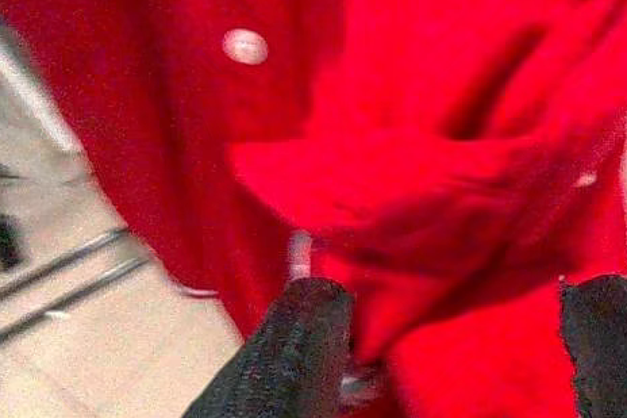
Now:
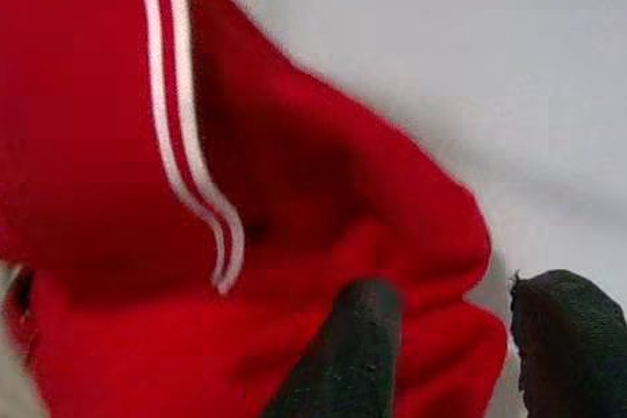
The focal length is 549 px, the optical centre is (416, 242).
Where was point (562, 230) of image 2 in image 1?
out of view
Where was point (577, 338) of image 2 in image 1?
on the gripper
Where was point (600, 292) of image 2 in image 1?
on the gripper
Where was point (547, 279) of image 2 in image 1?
on the gripper
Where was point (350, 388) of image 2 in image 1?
on the gripper
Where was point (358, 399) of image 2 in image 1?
on the gripper
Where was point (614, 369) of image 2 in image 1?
on the gripper
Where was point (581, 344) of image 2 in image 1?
on the gripper
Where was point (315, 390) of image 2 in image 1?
on the gripper
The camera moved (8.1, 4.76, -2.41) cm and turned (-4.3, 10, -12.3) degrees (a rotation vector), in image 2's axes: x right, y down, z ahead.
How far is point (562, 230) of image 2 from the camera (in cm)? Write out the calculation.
Same point in image 1: out of view, so can't triangulate
Estimated depth ≈ 21.2 cm
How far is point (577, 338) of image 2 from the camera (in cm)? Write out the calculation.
Same point in image 1: it moves with the camera, so can't triangulate
Estimated depth ≈ 7.4 cm
